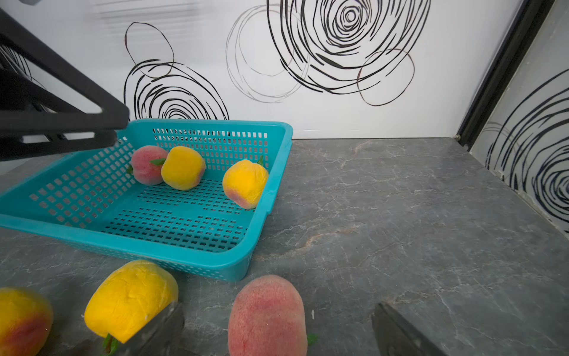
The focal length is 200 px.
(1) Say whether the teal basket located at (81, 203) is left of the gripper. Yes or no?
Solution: yes
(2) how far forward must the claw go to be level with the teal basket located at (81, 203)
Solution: about 0.209 m
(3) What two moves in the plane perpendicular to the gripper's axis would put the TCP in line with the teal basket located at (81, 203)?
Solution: left 0.329 m and down 0.093 m
